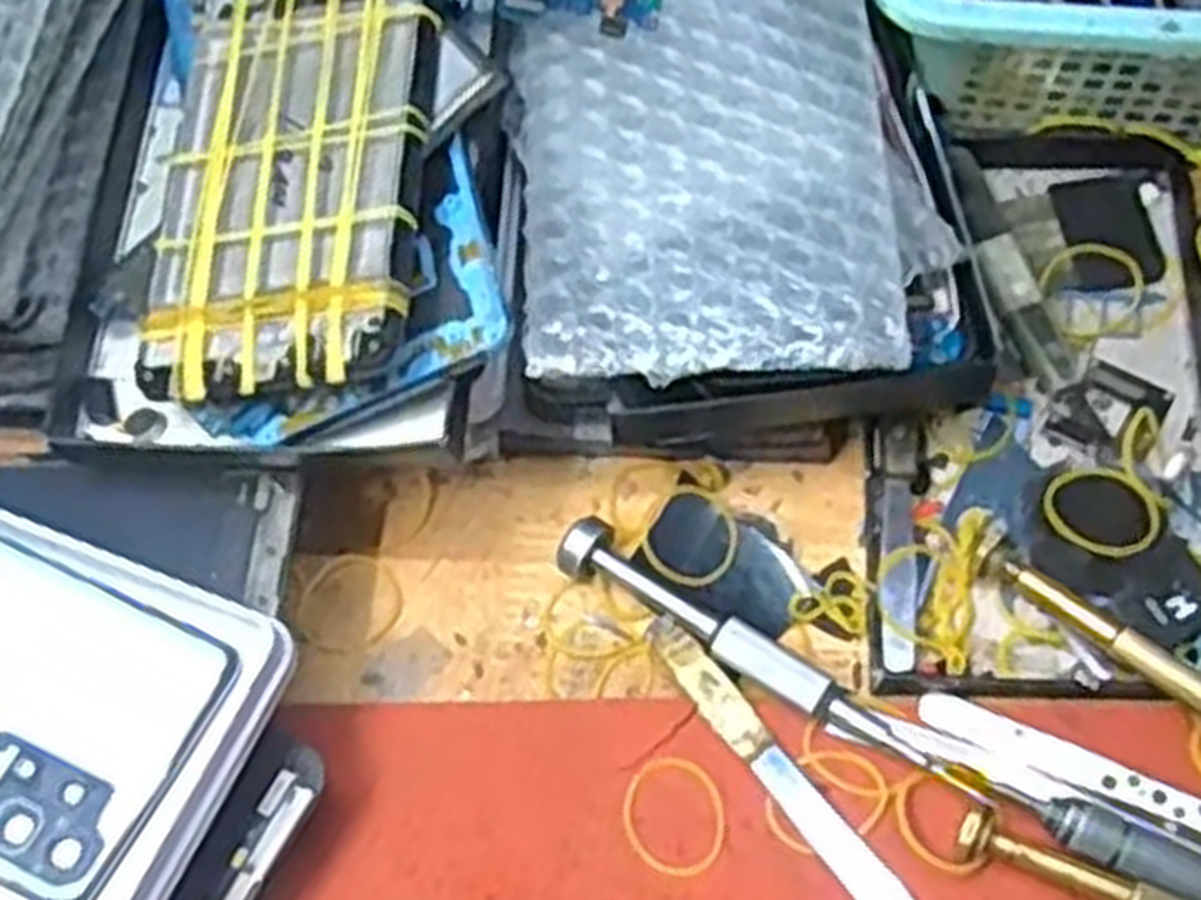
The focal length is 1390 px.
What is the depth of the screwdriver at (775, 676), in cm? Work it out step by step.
Edges: (570, 527), (988, 799)
Real span across the view ≈ 12.9 cm
Apparent span = √((988 - 570)² + (799 - 527)²) = 499 px
Distance from the camera = focal length · real span / apparent span = 1390 · 12.9 / 499 = 35.9 cm
